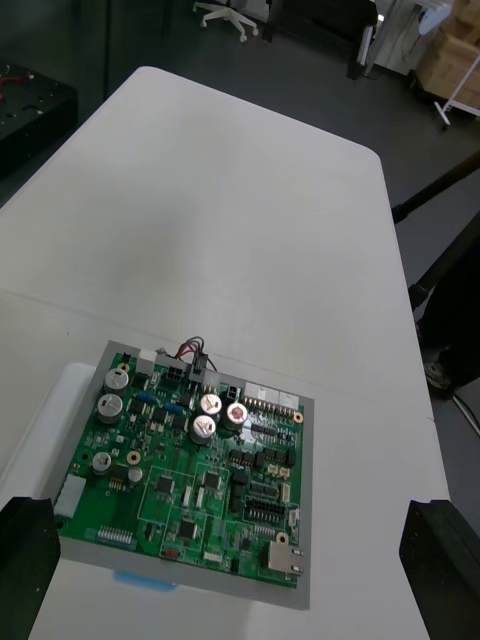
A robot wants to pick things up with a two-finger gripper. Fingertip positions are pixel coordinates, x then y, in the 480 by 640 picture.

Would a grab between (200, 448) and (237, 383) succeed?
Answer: No

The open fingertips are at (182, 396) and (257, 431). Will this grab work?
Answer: Yes

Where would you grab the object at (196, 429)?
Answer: [[182, 403], [246, 446]]

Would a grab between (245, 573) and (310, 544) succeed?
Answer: Yes

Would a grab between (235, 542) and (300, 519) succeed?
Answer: No

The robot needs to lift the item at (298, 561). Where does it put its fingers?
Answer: [[277, 592], [284, 529]]

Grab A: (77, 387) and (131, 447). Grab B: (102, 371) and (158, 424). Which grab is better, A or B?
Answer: A

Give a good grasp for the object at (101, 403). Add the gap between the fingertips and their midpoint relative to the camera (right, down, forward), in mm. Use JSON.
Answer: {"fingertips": [[73, 414], [141, 413]], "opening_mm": 49, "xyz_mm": [-95, 70, 295]}

